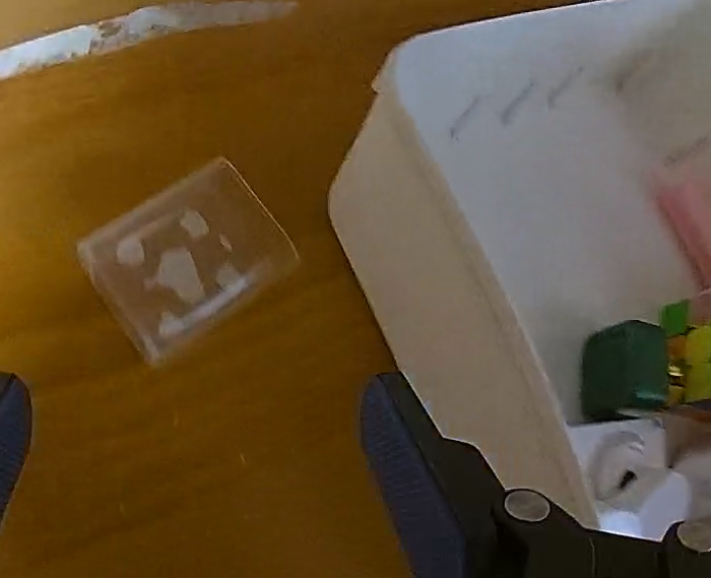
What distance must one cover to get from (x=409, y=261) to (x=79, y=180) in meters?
0.126

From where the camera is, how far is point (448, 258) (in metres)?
0.182

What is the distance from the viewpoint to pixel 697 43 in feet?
0.947

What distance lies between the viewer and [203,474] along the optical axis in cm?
20.7

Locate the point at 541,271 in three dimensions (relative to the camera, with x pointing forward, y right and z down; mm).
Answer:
(280, 87, -6)

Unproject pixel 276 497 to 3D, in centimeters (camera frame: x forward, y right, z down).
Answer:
(21.4, -2.5, 7.4)

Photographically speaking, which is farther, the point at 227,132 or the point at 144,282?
the point at 227,132

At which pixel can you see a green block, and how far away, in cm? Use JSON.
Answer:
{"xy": [622, 367], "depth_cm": 24.8}

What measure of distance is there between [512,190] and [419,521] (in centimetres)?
21.9

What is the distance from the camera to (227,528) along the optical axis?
20.5 centimetres

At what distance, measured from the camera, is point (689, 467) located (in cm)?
25.7

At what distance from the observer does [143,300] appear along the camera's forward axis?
21.4 cm

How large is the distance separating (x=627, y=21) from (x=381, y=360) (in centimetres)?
19.3

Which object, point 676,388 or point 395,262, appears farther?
point 676,388

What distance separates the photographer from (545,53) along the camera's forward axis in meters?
0.242

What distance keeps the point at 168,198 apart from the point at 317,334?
7.7cm

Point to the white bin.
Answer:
(472, 193)

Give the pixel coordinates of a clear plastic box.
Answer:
[188,271]

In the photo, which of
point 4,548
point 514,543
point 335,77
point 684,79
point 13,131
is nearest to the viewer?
point 514,543

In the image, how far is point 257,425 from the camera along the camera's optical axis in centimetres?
21.9
